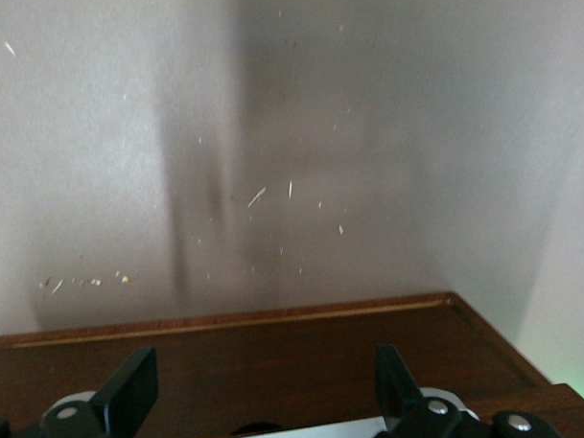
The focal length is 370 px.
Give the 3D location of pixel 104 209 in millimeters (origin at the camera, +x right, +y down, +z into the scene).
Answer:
(-116, -6, 227)

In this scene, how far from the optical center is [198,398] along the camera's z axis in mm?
203

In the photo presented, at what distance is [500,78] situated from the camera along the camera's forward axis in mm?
245

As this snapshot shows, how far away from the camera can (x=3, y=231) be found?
0.221 m

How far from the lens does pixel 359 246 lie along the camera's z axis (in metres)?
0.272

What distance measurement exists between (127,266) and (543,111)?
1.001 ft

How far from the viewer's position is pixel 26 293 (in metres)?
0.238

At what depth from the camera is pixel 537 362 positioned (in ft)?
1.167

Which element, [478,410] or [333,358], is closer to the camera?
[478,410]

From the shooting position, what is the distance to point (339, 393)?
0.208m

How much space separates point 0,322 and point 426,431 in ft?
0.889

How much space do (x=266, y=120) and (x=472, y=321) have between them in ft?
0.673

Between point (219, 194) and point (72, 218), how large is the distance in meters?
0.090

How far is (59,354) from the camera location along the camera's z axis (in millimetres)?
232

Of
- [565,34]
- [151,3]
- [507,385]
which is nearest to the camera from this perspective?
[151,3]

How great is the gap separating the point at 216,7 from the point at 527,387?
0.910ft

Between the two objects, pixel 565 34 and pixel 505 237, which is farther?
pixel 505 237

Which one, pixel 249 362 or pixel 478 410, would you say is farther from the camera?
pixel 249 362

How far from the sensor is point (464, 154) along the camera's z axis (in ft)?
0.855

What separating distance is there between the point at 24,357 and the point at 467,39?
34.1cm

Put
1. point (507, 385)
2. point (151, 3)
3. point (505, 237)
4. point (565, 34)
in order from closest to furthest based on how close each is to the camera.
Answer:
point (151, 3) < point (507, 385) < point (565, 34) < point (505, 237)

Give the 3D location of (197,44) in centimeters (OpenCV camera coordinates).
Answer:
(-5.3, -9.7, 20.5)

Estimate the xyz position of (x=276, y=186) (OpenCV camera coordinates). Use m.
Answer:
(-0.010, -0.021, 0.244)
